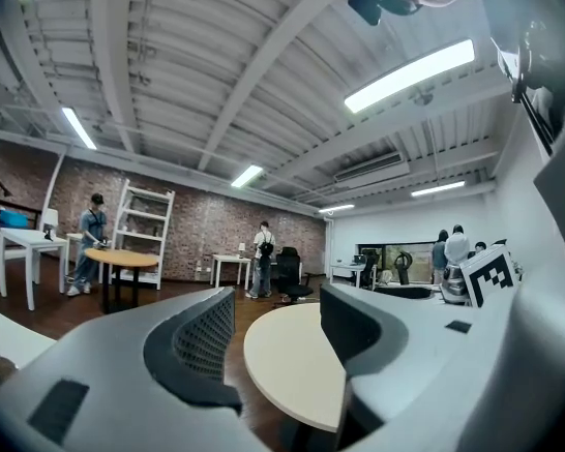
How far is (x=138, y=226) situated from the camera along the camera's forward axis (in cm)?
291.6

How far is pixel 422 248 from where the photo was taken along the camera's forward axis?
424.3cm

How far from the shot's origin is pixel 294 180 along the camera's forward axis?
4461 mm

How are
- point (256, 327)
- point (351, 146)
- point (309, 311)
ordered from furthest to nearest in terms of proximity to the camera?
point (351, 146) → point (309, 311) → point (256, 327)

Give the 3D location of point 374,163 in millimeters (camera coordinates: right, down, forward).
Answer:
(1854, -1212, 2742)

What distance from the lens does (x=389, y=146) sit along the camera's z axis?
2477mm

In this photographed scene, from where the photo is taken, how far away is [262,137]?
2590 millimetres

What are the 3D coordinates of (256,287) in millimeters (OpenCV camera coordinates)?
(-583, 1380, 3416)

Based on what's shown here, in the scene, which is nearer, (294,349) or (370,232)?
(294,349)

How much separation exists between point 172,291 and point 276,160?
12.187ft

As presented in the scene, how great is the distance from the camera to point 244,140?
8.835 ft

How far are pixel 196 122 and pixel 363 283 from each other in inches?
204.97

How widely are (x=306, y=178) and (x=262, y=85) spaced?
2.945 m

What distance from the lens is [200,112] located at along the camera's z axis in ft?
6.314

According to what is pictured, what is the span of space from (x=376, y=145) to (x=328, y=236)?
4851mm

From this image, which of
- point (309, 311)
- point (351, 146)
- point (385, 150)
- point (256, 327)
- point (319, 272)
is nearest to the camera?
point (256, 327)

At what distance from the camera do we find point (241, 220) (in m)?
4.636

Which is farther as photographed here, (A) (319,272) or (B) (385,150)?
(A) (319,272)

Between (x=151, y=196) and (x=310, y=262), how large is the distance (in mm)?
5886

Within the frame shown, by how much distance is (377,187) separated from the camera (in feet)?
14.711

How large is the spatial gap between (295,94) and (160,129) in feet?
8.691

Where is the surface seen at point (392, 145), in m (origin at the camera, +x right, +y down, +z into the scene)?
(2.147, -1.505, 2.425)

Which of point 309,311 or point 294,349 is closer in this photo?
point 294,349
